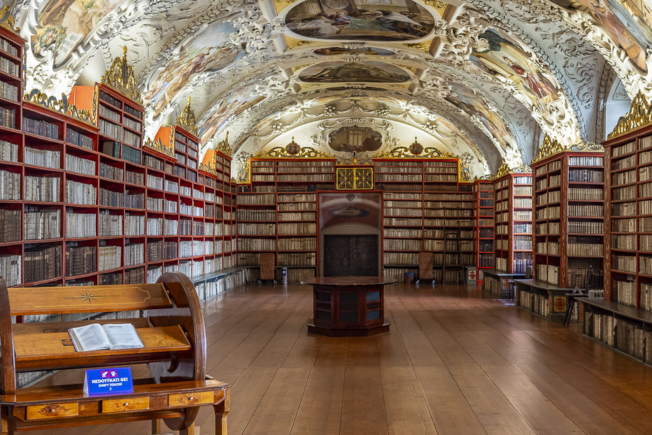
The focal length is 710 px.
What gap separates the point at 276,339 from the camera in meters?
10.6

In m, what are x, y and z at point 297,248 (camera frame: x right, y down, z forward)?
(-0.89, 1.00, 23.03)

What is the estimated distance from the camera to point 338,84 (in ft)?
63.9

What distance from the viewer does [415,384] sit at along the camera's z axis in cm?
736

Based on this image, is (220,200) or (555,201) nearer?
(555,201)

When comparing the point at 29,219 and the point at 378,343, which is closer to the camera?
the point at 29,219

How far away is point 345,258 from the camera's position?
22868 millimetres

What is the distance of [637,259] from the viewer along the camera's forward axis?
971 cm

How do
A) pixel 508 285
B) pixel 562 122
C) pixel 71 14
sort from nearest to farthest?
pixel 71 14 < pixel 562 122 < pixel 508 285

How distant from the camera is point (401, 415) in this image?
6.12 meters

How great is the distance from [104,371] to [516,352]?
677 centimetres

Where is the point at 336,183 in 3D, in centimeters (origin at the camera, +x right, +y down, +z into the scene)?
(37, -110, 2316)

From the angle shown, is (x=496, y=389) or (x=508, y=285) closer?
(x=496, y=389)

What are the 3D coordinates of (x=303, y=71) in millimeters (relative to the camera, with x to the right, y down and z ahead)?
(-550, -3650, 17926)

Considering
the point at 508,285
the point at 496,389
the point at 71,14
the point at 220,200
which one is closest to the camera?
the point at 496,389

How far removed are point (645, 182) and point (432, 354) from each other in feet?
12.2

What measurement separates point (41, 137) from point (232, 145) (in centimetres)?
1379

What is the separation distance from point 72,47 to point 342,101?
1302 centimetres

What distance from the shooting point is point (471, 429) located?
566 cm

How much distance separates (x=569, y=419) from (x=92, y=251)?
6.85m

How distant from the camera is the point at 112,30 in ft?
34.1

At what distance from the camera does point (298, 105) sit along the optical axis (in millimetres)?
21547

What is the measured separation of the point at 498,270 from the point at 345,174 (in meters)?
6.08
